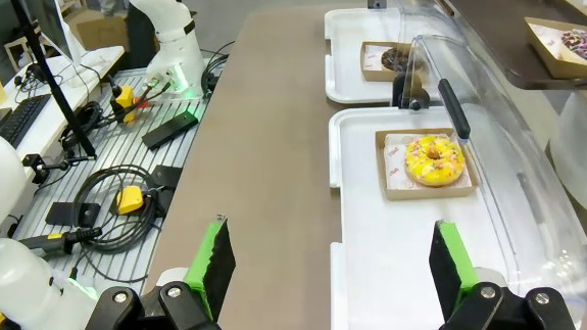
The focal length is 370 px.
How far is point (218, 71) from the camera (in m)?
1.099
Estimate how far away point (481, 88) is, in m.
0.408
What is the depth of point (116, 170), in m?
0.784
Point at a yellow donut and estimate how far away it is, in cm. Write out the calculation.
Pixel: (434, 159)
Edges: (405, 161), (465, 161)
Span in the image = 465 - 405 = 60 px
True span ≈ 9.2 cm
Depth = focal length * true span / span in the image = 370 * 9.2 / 60 = 56.7 cm
